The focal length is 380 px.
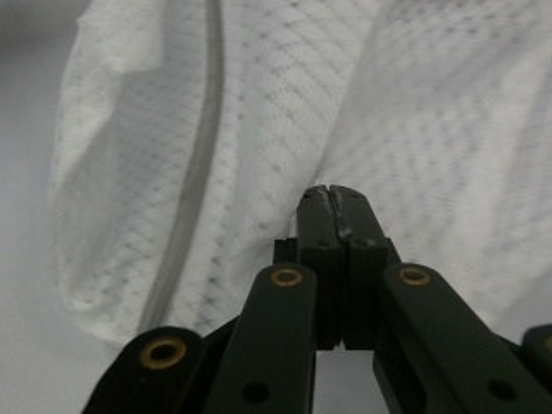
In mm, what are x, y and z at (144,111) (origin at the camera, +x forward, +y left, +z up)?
(177, 60, 44)

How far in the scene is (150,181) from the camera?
166 millimetres

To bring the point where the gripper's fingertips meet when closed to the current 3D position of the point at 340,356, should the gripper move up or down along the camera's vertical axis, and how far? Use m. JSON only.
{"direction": "down", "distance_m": 0.036}

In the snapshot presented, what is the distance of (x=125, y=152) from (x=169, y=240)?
0.05 meters

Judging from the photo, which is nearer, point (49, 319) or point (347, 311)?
point (347, 311)

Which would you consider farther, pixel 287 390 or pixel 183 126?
pixel 183 126

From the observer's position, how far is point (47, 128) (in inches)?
8.25

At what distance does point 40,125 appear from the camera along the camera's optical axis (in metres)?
0.21

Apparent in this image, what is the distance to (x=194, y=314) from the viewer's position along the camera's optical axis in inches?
5.29

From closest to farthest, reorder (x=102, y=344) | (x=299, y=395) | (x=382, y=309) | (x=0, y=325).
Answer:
(x=299, y=395) → (x=382, y=309) → (x=102, y=344) → (x=0, y=325)

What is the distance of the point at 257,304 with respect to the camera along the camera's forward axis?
6.7 centimetres

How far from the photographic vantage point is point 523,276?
0.344ft

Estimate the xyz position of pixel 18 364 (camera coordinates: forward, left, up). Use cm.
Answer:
(15.4, 10.1, -6.2)

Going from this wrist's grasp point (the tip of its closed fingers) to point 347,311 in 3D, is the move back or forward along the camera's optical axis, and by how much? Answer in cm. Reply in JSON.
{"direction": "back", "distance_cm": 3.1}

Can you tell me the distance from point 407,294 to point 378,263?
0.47 inches

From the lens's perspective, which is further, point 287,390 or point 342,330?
point 342,330

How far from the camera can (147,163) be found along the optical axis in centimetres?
16.9

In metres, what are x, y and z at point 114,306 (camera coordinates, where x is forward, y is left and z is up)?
(0.140, 0.058, -0.036)

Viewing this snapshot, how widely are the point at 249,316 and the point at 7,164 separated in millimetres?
204

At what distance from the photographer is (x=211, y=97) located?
0.553 ft

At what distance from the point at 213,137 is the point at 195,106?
1.7 cm

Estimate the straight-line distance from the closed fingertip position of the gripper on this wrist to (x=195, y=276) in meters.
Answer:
0.06

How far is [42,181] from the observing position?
0.19 m

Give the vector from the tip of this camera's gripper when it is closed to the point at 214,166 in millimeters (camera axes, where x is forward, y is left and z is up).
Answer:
(52, 44, 26)

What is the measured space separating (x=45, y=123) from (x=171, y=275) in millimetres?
128

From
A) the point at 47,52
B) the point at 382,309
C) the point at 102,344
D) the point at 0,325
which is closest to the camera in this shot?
the point at 382,309

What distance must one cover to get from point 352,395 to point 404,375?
4.2cm
